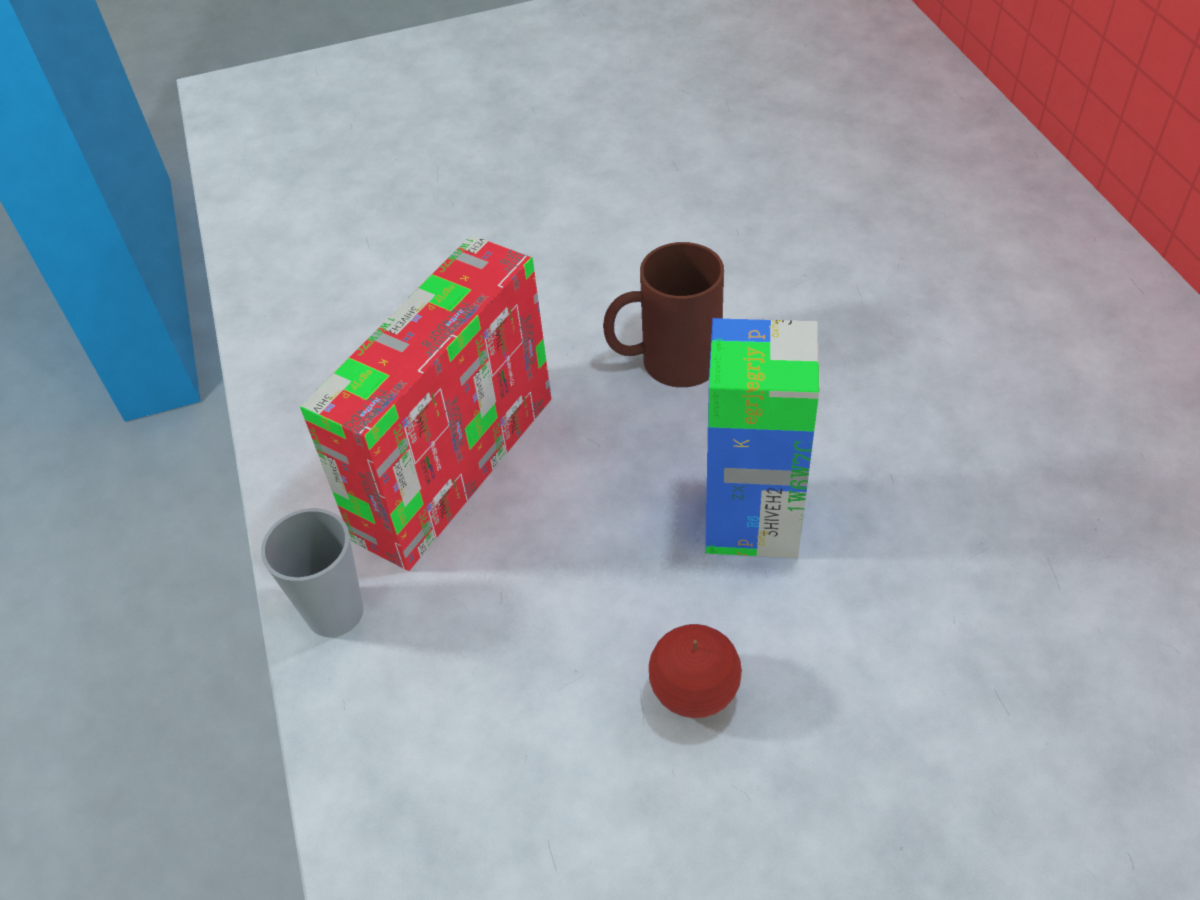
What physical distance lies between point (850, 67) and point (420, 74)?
0.518 metres

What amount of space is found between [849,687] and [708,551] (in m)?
0.158

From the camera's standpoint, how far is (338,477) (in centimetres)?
90.6

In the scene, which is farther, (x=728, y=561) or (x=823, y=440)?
(x=823, y=440)

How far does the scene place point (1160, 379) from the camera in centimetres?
104.9

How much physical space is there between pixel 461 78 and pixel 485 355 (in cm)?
61.7

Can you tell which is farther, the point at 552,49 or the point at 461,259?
the point at 552,49

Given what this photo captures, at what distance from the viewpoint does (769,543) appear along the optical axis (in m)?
0.937

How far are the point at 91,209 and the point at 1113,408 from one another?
1.469 metres

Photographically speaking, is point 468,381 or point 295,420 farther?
point 295,420

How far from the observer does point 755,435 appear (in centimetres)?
83.7

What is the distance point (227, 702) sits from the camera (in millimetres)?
1731

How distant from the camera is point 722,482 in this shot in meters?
0.882

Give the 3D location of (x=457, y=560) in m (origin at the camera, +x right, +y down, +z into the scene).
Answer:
(-0.118, 0.091, 0.968)

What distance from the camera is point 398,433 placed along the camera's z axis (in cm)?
86.8

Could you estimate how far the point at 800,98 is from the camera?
1354mm

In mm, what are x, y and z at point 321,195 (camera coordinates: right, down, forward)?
(-307, -280, 1290)
